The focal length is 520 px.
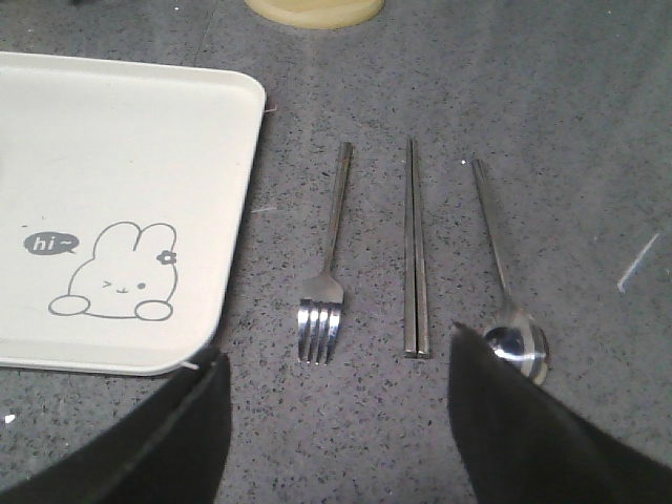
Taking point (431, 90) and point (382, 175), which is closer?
point (382, 175)

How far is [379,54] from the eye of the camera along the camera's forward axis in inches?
18.88

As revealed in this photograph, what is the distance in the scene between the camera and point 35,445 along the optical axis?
0.247 m

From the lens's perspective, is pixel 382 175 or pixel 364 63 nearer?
pixel 382 175

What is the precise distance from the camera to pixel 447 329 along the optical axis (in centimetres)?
30.0

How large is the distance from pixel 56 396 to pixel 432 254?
0.226m

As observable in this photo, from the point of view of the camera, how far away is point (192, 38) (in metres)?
0.477

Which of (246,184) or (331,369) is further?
(246,184)

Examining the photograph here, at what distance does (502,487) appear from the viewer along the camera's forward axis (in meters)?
0.088

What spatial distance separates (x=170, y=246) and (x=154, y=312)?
4.7 centimetres

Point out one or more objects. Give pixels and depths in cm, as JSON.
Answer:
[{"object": "spoon", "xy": [510, 312], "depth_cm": 30.9}, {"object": "fork", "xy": [328, 264], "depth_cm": 31.9}]

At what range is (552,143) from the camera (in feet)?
1.349

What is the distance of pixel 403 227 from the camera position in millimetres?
347

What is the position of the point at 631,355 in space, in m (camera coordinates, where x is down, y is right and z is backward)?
(0.066, 0.169, -0.296)

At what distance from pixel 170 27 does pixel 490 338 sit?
1.308ft

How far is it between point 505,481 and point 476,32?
1.655 ft

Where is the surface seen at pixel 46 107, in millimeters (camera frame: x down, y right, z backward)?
(-101, -219, -399)

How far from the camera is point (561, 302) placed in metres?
0.315
